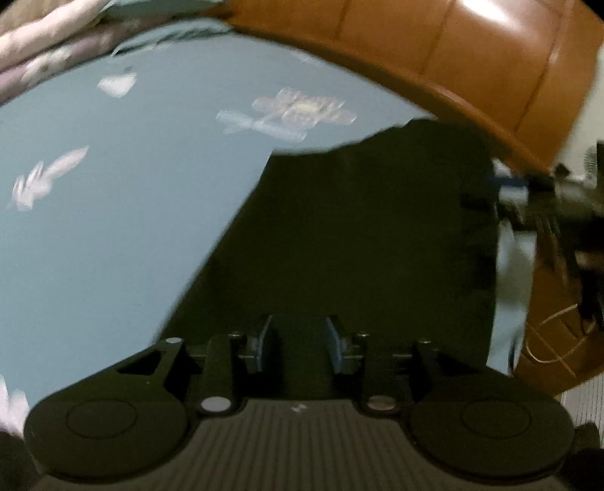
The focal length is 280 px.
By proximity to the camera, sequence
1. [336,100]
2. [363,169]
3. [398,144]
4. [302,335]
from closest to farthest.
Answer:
[302,335] < [363,169] < [398,144] < [336,100]

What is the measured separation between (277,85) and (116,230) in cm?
40.3

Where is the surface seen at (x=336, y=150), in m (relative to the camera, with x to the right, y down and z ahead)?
(0.042, -0.118, 0.300)

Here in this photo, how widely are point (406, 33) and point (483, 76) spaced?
0.206 m

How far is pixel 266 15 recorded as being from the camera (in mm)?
650

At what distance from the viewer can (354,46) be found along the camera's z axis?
0.569 m

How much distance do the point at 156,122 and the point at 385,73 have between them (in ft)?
1.761

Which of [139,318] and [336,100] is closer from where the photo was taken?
[139,318]

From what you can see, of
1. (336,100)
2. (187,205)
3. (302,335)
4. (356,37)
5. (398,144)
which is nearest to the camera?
(302,335)

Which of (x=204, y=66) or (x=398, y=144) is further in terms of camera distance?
(x=204, y=66)

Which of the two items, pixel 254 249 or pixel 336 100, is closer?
pixel 254 249

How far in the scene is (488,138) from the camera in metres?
0.480

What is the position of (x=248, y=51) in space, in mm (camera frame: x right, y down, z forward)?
(-133, -536, 593)

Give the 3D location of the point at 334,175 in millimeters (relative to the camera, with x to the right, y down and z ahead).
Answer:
(35, -80, 271)

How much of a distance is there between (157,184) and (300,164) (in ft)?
0.467

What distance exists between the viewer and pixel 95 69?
0.435 m

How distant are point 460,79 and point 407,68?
13.2 cm

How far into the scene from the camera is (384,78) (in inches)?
22.23

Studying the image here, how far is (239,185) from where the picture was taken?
0.859 feet

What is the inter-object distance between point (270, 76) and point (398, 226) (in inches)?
17.00

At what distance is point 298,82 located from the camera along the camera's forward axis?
485mm

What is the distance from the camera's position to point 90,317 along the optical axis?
15.4 cm

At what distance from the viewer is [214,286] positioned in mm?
171
